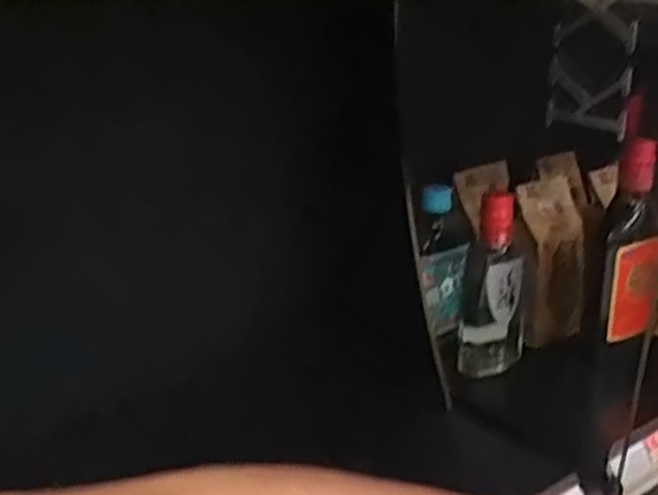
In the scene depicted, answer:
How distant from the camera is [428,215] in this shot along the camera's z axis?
2.316 ft

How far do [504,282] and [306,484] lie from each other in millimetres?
393

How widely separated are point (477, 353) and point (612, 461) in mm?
164

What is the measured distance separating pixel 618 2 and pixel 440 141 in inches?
14.35

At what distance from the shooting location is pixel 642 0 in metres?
0.454

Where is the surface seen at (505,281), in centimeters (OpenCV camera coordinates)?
(14.7, 2.8, 65.5)

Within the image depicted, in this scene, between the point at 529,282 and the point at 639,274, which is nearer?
the point at 639,274

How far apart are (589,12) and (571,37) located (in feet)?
0.118

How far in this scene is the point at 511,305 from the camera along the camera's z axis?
671 millimetres

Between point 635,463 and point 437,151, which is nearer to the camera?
point 635,463

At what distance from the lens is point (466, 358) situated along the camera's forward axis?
2.255ft

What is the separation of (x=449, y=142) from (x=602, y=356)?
0.843 ft

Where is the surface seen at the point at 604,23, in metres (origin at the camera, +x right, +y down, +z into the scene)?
(0.159, -0.129, 0.455)

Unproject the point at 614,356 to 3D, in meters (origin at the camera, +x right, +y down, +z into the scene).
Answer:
(0.263, 0.100, 0.723)

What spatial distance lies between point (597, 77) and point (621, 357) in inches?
12.62

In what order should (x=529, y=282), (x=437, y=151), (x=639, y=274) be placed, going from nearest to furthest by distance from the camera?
(x=639, y=274), (x=529, y=282), (x=437, y=151)

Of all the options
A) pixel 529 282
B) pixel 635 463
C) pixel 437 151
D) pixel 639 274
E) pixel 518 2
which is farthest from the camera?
pixel 437 151

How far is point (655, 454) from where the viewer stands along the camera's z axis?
0.580m

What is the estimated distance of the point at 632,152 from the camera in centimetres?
62.9

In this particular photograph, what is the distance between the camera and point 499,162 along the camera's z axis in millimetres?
757

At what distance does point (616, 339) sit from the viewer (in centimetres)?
66.8

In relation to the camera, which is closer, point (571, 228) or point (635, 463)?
point (635, 463)

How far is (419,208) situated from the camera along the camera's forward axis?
2.308 feet
